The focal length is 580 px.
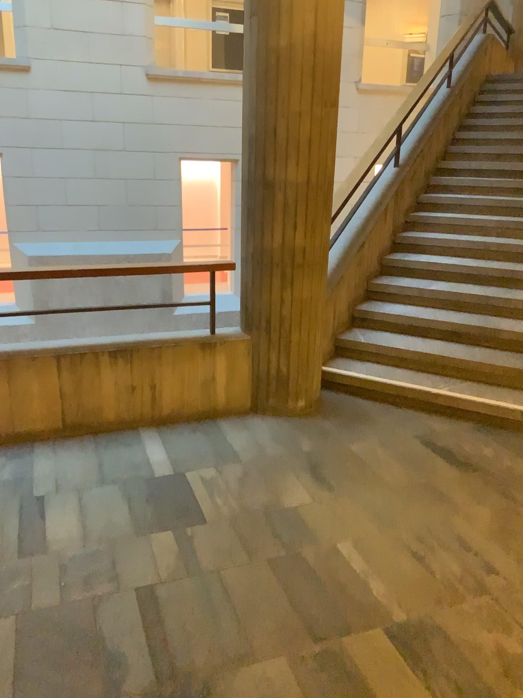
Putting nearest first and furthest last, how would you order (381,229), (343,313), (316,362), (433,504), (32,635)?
1. (32,635)
2. (433,504)
3. (316,362)
4. (343,313)
5. (381,229)

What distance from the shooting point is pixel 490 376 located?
3777 millimetres

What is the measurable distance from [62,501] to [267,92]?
229cm

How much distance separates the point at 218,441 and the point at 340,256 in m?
1.84

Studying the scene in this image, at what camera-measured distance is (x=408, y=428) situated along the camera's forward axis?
3.47m

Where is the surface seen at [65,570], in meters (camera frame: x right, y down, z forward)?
(-0.74, 0.86, 2.19)

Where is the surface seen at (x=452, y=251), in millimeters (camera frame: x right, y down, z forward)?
(1588, -749, 4801)

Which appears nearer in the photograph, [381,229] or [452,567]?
[452,567]

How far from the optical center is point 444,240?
16.2 ft

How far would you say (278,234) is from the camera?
3307 mm

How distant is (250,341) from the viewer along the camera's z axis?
11.5ft

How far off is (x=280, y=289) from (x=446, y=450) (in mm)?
1301

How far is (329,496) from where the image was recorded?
274 cm

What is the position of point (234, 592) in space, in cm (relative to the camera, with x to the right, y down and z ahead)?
(-10, 91, 211)

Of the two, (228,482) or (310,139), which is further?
(310,139)

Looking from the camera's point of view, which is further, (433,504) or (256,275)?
(256,275)

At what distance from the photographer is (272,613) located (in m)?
2.01

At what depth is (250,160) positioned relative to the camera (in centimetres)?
318

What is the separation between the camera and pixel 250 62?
3.03m

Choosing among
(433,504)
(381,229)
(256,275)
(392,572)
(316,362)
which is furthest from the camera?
(381,229)

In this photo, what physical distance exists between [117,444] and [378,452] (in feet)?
4.71

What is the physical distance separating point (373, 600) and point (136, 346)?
190cm

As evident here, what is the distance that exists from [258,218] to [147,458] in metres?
1.45
